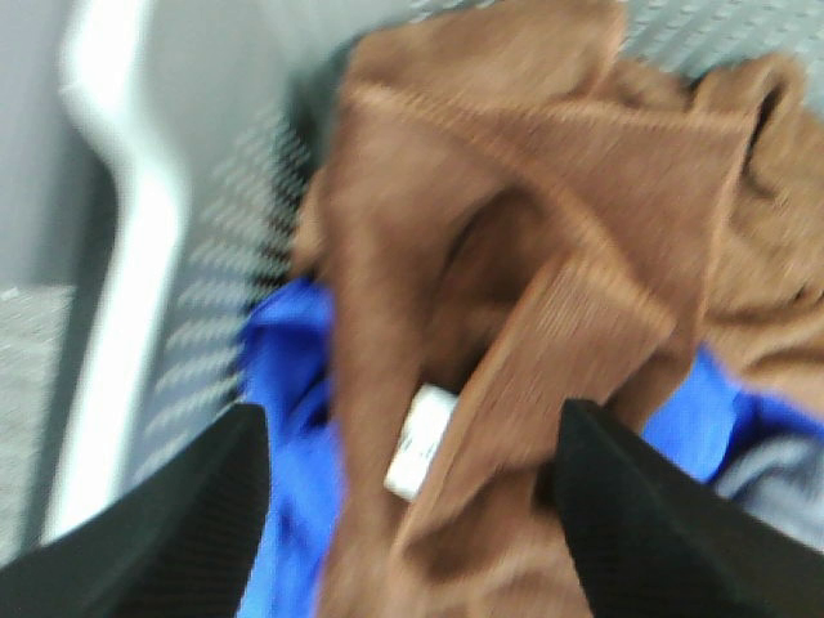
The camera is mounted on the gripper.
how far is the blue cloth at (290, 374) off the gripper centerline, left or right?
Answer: 3.9 cm left
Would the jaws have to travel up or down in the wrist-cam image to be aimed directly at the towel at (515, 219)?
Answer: Up
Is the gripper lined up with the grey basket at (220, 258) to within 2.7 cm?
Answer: No
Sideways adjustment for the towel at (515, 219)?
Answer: 3.5 cm right
